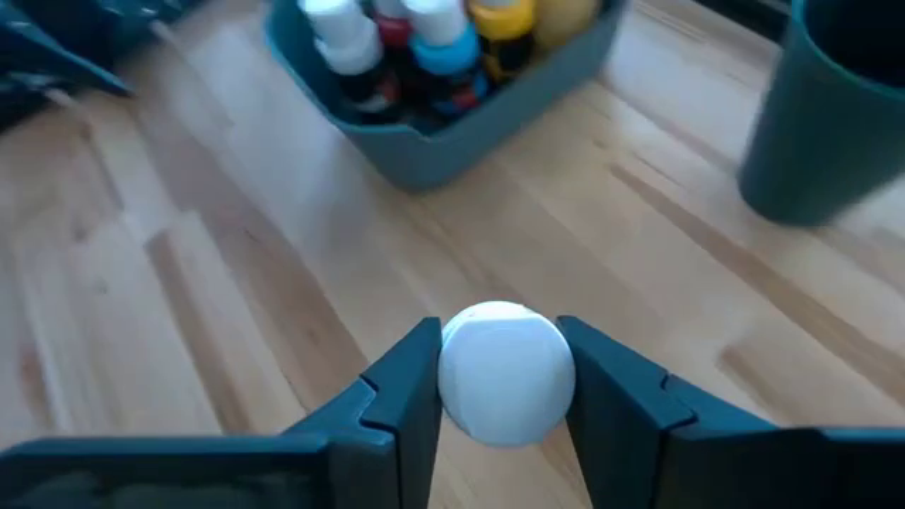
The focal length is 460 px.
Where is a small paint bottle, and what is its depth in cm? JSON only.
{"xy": [347, 43], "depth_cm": 24.8}
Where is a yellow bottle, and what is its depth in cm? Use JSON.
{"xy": [504, 30], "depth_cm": 24.4}
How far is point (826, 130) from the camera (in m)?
0.173
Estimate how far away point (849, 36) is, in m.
0.190
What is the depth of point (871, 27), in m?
0.185
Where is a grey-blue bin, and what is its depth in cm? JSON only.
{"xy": [419, 161], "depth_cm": 25.5}
